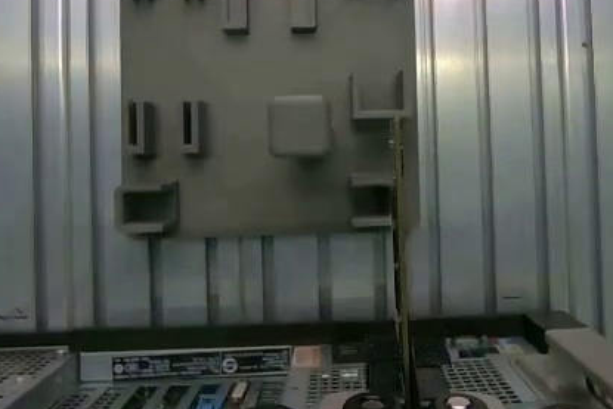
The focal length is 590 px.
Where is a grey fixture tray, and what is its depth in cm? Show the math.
Pixel: (269, 39)
Edge pixels: (123, 84), (414, 80)
Size in pixels = √((414 - 123)² + (84 - 80)²) = 291 px
Actual size ≈ 20.2 cm
Depth = focal length × actual size / size in pixels = 590 × 20.2 / 291 = 41.0 cm
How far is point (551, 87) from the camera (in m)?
0.428
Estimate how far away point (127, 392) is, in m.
0.356
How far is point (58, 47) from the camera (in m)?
0.412
